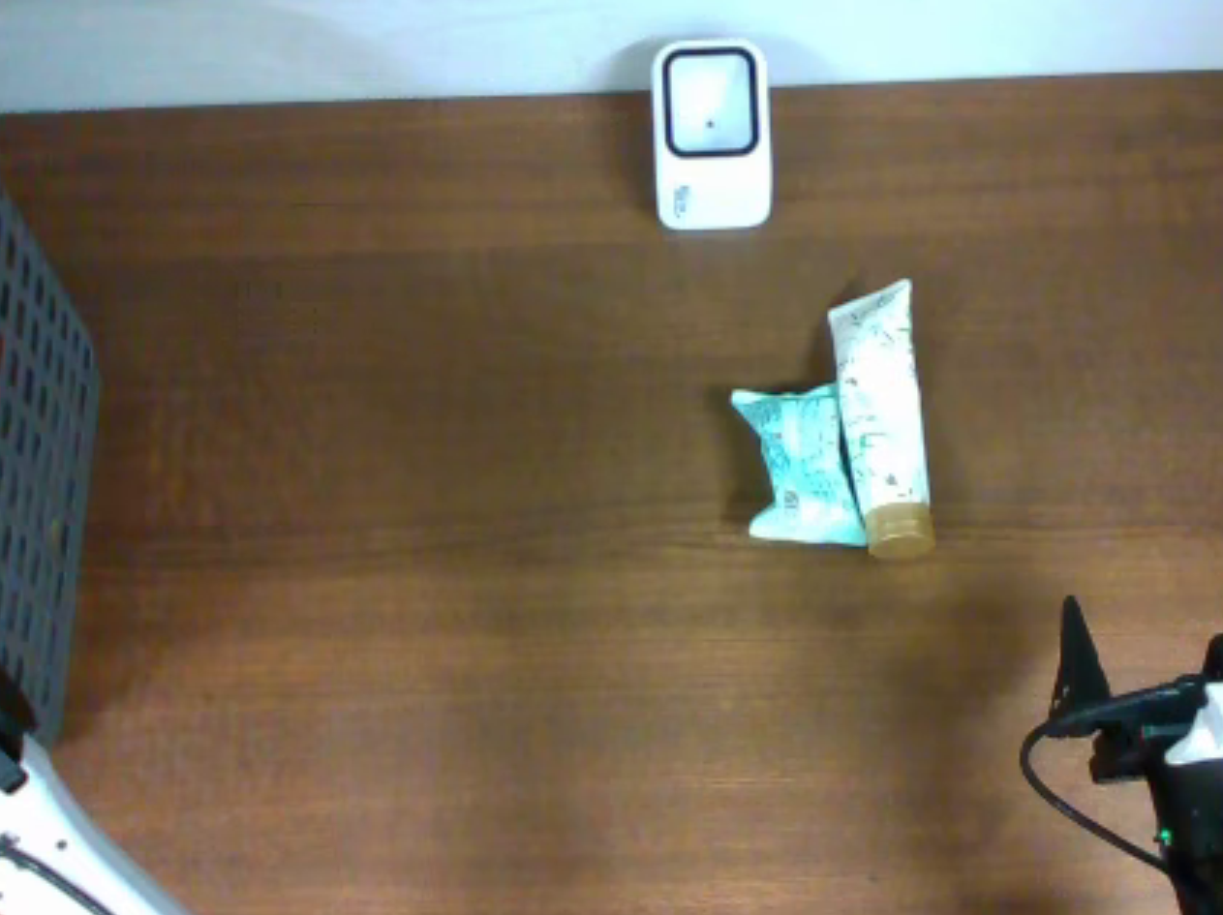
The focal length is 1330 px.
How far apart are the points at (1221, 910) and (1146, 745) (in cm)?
9.0
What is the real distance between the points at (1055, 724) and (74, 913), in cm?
51.0
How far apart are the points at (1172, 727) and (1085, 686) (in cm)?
4.8
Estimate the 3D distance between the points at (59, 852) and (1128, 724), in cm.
53.0
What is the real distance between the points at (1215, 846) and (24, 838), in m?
0.575
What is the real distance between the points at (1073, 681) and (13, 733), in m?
0.524
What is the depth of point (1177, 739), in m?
0.696
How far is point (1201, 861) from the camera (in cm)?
67.7
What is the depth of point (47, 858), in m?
0.609
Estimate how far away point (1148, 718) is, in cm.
70.0
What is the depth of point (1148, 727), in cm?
69.7
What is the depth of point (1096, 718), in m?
0.714
